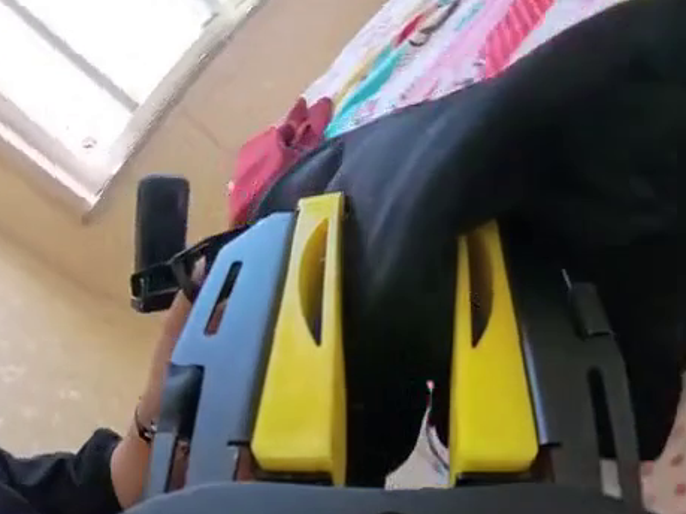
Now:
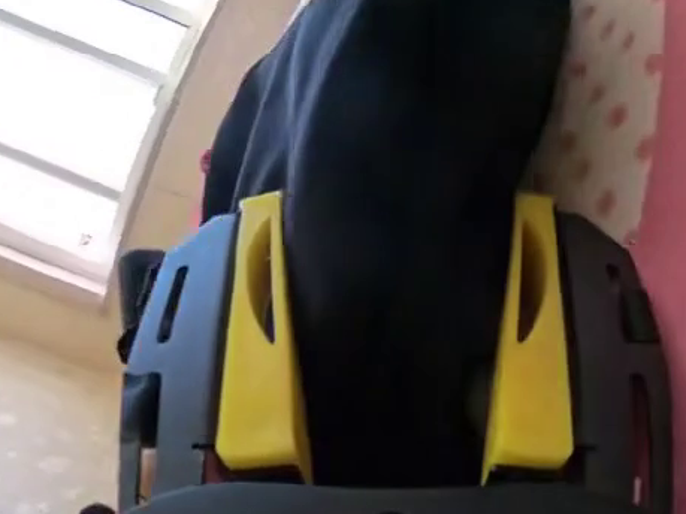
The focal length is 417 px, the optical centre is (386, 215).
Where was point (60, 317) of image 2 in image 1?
[42, 212]
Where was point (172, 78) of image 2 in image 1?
[230, 10]
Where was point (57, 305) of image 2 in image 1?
[42, 199]
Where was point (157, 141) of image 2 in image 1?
[198, 70]
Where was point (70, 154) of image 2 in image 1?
[101, 50]
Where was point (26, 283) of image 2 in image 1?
[17, 167]
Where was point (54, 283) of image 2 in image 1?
[46, 176]
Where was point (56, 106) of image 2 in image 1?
out of view
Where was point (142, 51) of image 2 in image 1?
out of view
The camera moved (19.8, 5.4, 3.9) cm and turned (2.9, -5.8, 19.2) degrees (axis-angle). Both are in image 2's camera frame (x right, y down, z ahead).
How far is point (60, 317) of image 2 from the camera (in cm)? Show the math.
In image 1: (42, 212)
Lens distortion: too large to triangulate
Estimated depth ≈ 128.9 cm
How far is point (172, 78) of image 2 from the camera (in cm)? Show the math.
In image 1: (230, 10)
Lens distortion: too large to triangulate
Estimated depth ≈ 151.5 cm
